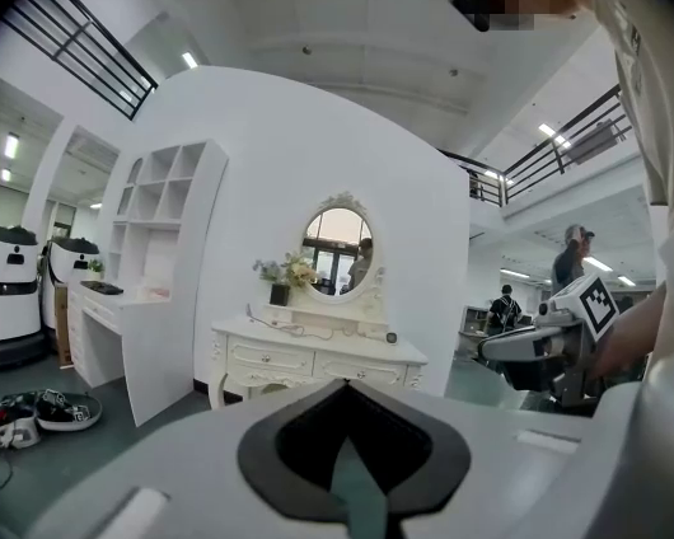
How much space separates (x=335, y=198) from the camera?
122.2 centimetres

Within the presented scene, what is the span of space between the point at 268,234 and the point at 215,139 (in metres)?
1.138

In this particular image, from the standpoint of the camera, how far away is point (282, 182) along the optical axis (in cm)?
132.7

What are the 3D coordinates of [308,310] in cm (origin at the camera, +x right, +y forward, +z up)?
(-16.5, 107.4, -23.5)

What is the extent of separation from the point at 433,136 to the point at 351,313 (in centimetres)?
434.3

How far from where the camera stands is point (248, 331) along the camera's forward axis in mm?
793

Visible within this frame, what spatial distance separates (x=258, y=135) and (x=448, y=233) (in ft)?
5.514

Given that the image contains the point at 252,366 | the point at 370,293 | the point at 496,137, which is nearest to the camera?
the point at 252,366

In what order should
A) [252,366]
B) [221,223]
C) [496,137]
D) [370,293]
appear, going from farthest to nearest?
1. [496,137]
2. [221,223]
3. [370,293]
4. [252,366]

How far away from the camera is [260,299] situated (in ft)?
4.108

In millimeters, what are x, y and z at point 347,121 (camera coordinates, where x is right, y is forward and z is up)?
(74, 1367, 1206)

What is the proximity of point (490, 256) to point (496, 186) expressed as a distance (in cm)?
184.1

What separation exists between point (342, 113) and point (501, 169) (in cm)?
447.7

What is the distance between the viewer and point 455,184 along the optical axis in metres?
1.292

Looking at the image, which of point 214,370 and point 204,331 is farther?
point 204,331

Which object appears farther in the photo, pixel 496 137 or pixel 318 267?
pixel 496 137

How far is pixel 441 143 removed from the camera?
11.599 ft

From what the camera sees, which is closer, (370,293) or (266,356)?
(266,356)

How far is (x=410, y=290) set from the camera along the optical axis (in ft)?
3.939

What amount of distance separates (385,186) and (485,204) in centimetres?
310.8

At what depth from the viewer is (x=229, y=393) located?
1197mm

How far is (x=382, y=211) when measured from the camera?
126.4 centimetres

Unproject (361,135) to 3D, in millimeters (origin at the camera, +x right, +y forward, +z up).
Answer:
(181, 1346, 1052)
